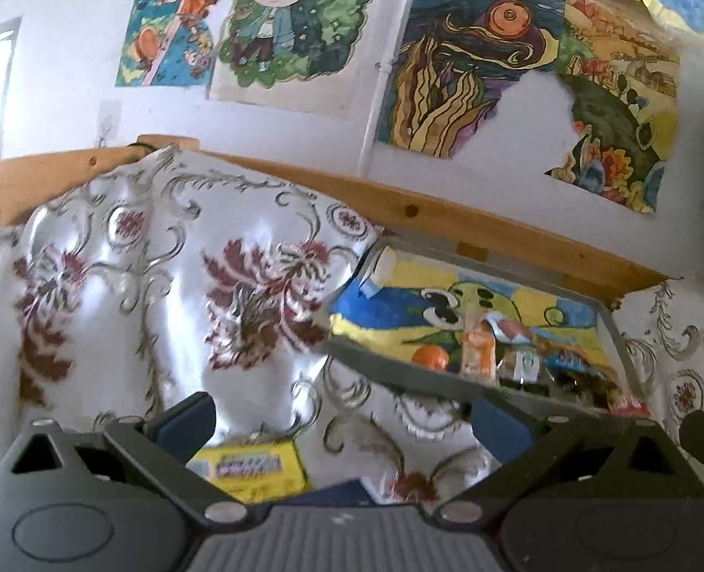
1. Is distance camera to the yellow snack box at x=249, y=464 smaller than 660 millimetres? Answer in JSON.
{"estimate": true}
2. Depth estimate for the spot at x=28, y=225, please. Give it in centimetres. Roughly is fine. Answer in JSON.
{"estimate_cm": 29}
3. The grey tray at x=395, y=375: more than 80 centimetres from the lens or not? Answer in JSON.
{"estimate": false}
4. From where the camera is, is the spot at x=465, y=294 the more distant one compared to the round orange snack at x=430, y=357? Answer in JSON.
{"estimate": true}
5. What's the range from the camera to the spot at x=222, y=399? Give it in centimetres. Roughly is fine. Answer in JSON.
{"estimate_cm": 32}
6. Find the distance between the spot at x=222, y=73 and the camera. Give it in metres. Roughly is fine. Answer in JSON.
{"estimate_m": 0.62}
